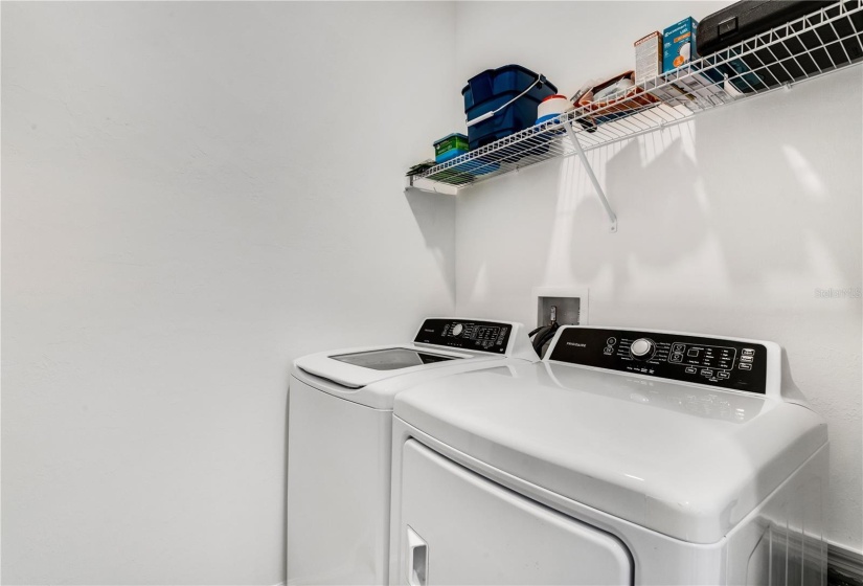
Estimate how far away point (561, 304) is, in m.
1.533
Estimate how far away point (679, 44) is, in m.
0.964
